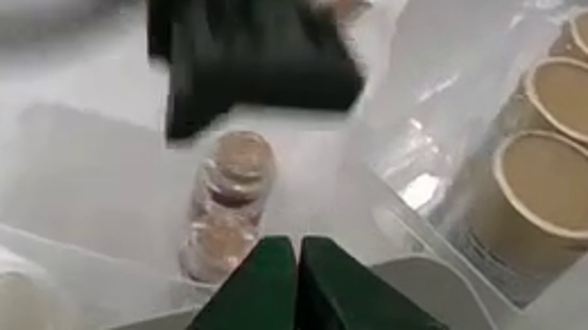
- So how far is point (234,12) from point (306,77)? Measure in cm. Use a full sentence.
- Point (234,12) and point (306,77) sit about 3.1 cm from each other.
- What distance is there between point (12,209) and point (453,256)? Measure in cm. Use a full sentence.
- As the crow flies, point (12,209) to point (453,256) is 23.2 cm.
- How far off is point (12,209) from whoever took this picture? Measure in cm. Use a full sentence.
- Along the camera's viewing axis, point (12,209) is 38.9 cm out.
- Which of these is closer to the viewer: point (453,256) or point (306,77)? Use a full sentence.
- Weighing point (453,256) against point (306,77) for camera distance, the nearer is point (306,77).
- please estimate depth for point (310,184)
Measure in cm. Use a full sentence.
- Point (310,184) is at a depth of 44.9 cm.
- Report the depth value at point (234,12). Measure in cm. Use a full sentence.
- Point (234,12) lies at roughly 21.8 cm from the camera.
